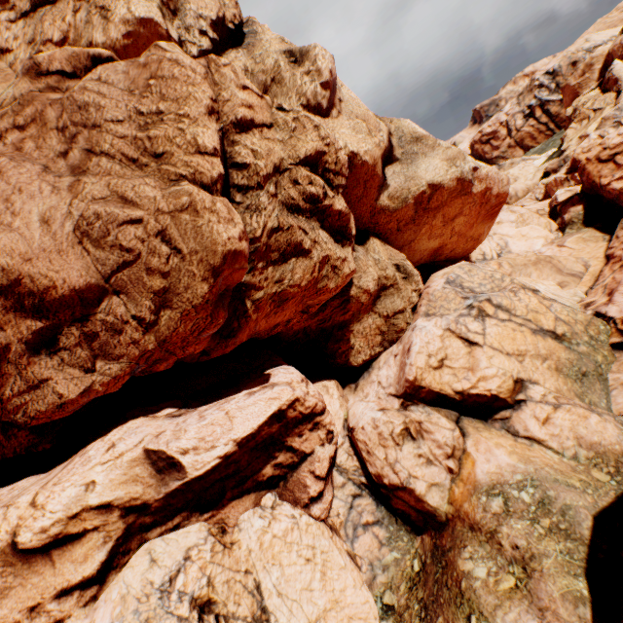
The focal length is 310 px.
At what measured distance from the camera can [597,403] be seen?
10.5m

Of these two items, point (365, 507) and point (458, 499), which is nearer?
point (458, 499)

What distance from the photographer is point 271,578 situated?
9203mm

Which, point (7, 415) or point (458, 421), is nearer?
point (7, 415)

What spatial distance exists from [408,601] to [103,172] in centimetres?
1468

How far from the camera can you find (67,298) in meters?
7.17

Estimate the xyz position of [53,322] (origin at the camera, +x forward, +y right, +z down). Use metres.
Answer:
(7.38, -6.13, 0.27)

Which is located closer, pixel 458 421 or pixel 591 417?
pixel 591 417

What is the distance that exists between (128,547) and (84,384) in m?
4.37

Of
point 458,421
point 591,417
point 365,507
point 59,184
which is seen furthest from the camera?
point 365,507

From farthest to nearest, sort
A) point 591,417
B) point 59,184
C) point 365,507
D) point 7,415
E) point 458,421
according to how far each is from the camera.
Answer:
point 365,507
point 458,421
point 591,417
point 7,415
point 59,184

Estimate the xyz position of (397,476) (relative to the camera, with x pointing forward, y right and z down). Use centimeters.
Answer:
(1034, 286, 547)

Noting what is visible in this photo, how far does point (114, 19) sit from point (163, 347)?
1151 centimetres

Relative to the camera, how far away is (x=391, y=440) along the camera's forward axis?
10711 millimetres

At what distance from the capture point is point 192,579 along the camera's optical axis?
25.8 feet

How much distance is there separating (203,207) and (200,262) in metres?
1.24

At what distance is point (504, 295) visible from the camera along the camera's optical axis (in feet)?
39.1

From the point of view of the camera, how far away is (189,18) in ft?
40.6

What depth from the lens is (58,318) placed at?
24.3 ft

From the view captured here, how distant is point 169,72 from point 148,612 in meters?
13.0

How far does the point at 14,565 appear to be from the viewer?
677 cm

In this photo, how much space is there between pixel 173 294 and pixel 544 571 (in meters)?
10.5

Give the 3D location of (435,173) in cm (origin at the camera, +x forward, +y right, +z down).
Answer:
(1277, 509, -564)
